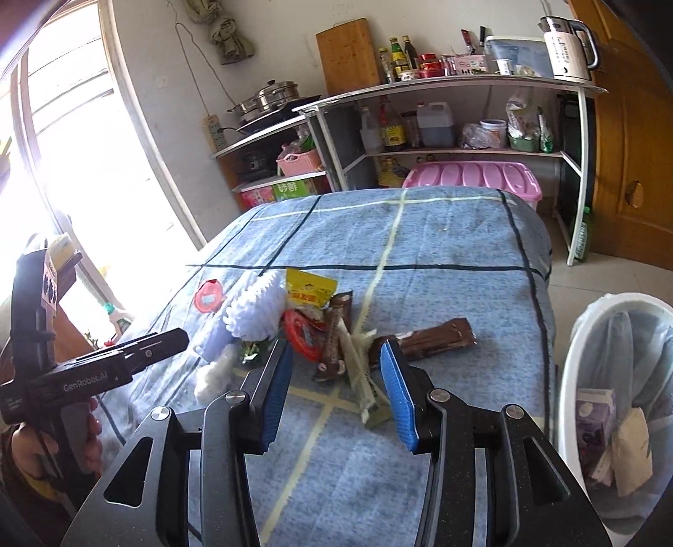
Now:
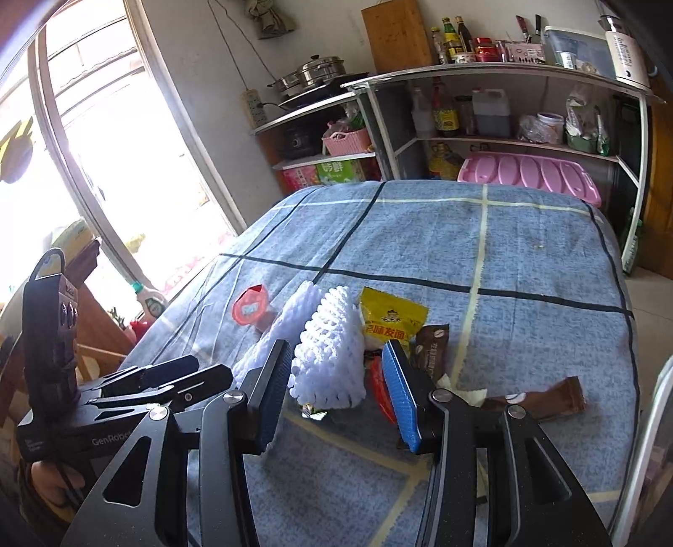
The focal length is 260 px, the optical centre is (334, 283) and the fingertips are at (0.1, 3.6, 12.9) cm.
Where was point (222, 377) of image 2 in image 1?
[179, 338]
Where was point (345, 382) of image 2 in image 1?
[267, 326]
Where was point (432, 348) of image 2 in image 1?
[339, 308]
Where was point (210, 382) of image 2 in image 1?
[168, 341]
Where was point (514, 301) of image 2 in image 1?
[413, 271]
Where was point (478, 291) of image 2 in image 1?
[383, 268]
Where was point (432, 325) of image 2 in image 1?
[341, 292]
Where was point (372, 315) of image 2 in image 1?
[293, 286]
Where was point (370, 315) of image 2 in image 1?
[291, 287]
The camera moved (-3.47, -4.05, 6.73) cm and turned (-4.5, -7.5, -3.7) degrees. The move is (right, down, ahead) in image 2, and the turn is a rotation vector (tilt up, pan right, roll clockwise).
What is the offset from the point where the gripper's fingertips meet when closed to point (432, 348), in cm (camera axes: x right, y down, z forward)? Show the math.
Match in image 1: (339, 308)
Lens distortion: too large to triangulate
Estimated depth ≈ 17.2 cm
Right of the camera ≈ 7.0 cm
Down from the camera ≈ 4.6 cm
Offset = (right, down, depth) - fingertips = (7.0, 4.6, 17.2) - (0.1, 3.6, 12.9) = (6.9, 1.0, 4.3) cm
Between the fingers? no
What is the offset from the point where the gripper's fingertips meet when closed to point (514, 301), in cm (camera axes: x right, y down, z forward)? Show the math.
Match in image 1: (413, 271)
Lens distortion: too large to triangulate
Estimated depth ≈ 17.8 cm
Right of the camera ≈ 14.9 cm
Down from the camera ≈ 1.5 cm
Offset = (right, down, depth) - fingertips = (14.9, 1.5, 17.8) - (0.1, 3.6, 12.9) = (14.8, -2.1, 4.9) cm
Between the fingers? no
